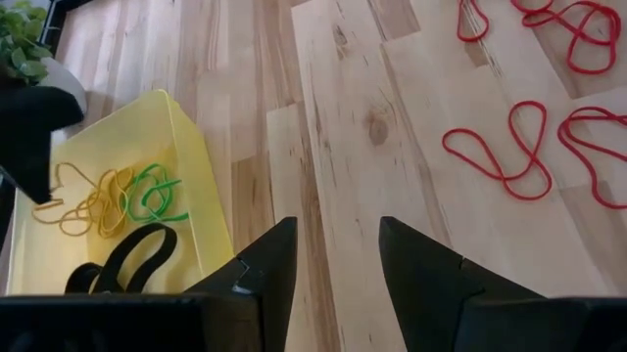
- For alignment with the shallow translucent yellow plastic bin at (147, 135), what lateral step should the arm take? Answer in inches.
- 8 inches to the left
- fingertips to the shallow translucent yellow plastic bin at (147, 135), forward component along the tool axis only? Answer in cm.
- 25 centimeters
